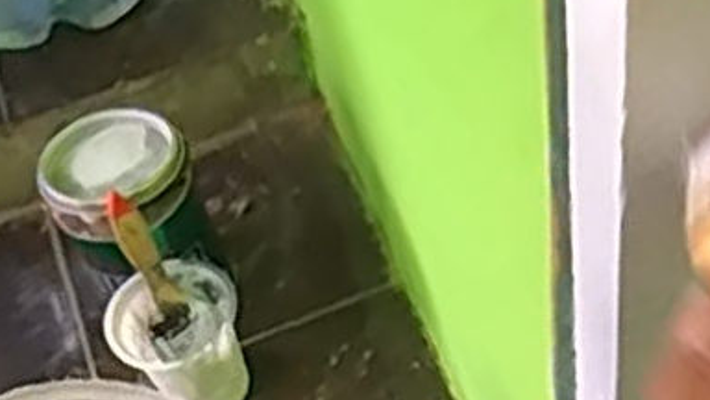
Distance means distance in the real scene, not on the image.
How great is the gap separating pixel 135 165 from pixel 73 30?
21.7cm

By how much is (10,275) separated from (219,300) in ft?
0.855

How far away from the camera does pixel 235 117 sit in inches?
43.53

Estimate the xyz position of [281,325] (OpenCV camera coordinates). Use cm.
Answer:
(-5.7, 9.9, 98.8)

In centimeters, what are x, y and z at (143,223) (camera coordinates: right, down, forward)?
(-14.5, 1.6, 87.1)

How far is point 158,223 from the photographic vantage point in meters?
0.887

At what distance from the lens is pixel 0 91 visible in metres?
1.069

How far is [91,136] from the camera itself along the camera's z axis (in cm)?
92.5

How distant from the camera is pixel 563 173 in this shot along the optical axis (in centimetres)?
44.4

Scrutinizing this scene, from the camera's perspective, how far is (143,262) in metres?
0.883

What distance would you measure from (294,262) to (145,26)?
0.240 meters

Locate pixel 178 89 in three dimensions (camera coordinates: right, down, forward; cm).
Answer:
(-14.6, -9.1, 105.1)

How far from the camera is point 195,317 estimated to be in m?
0.904

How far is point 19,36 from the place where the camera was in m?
1.064

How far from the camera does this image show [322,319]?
98.3cm
